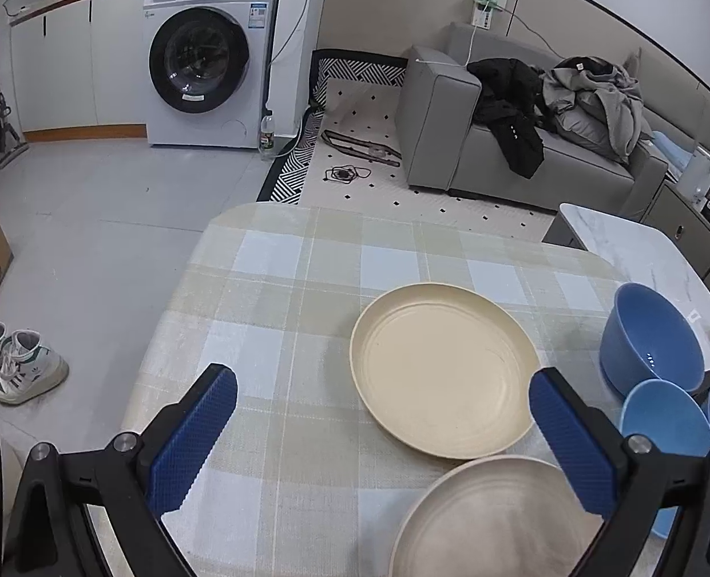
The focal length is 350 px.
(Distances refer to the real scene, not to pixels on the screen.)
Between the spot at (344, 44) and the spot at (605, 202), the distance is one hundred ninety-two centimetres.
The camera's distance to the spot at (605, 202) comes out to one hundred sixty-three centimetres.
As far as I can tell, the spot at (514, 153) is one hundred forty-seven centimetres from the camera.
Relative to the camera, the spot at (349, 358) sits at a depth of thirty-five centimetres.
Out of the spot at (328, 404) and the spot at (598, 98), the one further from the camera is the spot at (598, 98).
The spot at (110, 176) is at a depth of one hundred forty-five centimetres.
